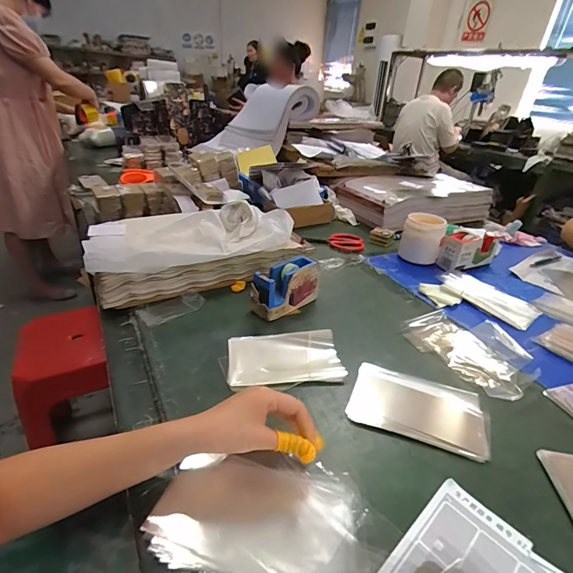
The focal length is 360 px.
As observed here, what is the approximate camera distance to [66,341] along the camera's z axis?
3.329ft

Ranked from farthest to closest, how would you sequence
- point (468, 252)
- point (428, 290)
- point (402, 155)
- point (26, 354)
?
point (402, 155), point (26, 354), point (468, 252), point (428, 290)

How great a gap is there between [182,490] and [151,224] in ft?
2.066

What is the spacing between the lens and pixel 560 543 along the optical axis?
0.361m

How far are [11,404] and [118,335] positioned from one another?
47.18 inches

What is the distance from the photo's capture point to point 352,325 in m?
0.661

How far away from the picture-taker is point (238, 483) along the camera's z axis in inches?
15.76

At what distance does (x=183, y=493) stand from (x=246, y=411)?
11.9 centimetres

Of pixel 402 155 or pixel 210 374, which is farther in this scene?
pixel 402 155

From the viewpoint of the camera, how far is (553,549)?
356 millimetres

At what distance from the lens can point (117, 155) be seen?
1.637 meters

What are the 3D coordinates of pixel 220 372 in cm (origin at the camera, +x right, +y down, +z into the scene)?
(-9.7, 12.5, 53.1)

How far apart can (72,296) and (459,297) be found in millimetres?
2008

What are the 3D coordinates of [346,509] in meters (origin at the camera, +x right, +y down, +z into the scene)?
(0.063, 0.232, 0.379)

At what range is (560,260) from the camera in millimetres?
964

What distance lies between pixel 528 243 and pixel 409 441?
2.859ft

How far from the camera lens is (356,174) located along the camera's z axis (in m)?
1.274

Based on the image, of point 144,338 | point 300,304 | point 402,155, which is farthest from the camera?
point 402,155

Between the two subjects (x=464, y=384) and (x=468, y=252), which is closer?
(x=464, y=384)

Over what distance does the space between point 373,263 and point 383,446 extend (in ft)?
1.716

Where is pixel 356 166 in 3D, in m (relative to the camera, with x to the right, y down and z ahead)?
(0.244, -0.417, 1.265)

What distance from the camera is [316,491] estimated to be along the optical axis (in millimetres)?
393

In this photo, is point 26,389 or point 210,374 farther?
point 26,389
